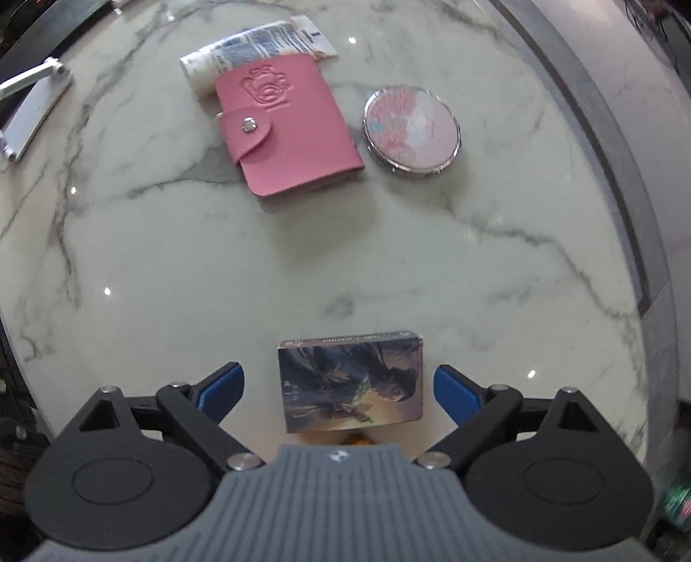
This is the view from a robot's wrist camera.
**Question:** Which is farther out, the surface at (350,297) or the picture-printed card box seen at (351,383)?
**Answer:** the surface at (350,297)

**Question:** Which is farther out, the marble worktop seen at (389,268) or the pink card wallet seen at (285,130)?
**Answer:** the marble worktop

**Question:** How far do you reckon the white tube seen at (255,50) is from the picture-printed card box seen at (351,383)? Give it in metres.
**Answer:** 0.241 m

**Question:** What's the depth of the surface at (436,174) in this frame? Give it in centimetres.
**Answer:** 20.6 cm

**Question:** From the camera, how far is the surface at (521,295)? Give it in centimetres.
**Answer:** 21.8 cm

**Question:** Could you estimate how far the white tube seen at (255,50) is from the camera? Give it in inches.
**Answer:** 7.1 in

